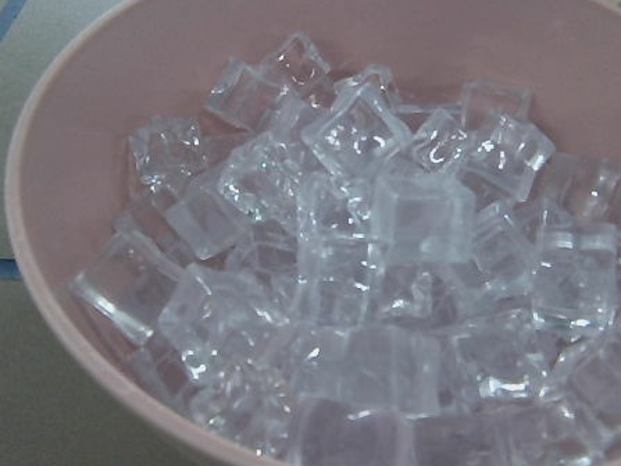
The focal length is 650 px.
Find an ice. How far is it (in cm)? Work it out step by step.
Location: (421, 214)
Edges: (371, 219), (471, 219)
Apparent size = 471 - 371 = 100 px
Real size ~ 2.9 cm
Depth = focal length * real size / apparent size = 650 * 2.9 / 100 = 18.9 cm
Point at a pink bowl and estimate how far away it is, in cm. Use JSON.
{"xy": [449, 17], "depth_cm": 25.0}
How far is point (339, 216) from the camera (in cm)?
19.4
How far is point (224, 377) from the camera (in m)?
0.154
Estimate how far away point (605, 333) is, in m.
0.167
